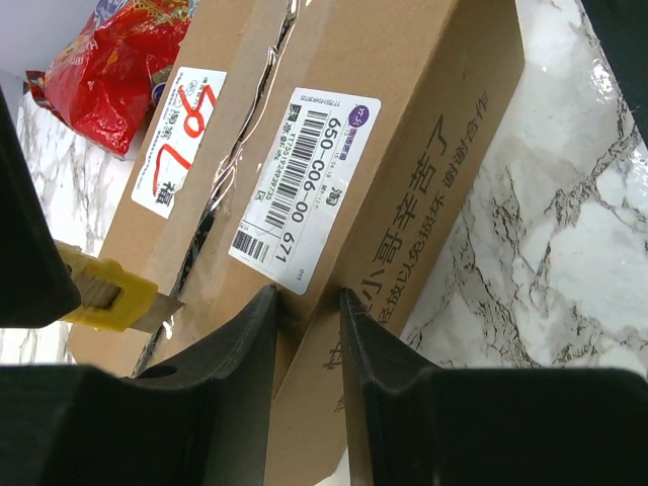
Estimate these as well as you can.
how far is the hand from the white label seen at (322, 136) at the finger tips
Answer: approximately 6.1 cm
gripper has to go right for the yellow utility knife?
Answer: nope
